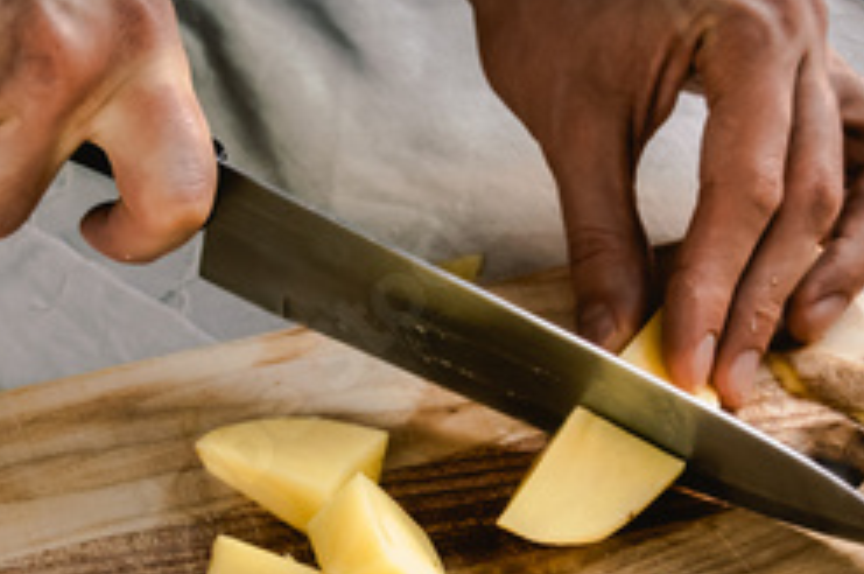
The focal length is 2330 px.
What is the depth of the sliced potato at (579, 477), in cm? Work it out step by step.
Edges: (628, 432), (549, 547)
Actual size ~ 3.5 cm
Apparent size = sqrt((628 - 549)**2 + (547 - 432)**2) = 140 px
Depth = focal length * actual size / apparent size = 2330 * 3.5 / 140 = 58.2 cm
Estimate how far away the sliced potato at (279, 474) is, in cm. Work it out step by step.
Edges: (194, 445), (387, 445)
Actual size ~ 4.9 cm
Apparent size = 387 - 194 = 193 px
Depth = focal length * actual size / apparent size = 2330 * 4.9 / 193 = 59.2 cm
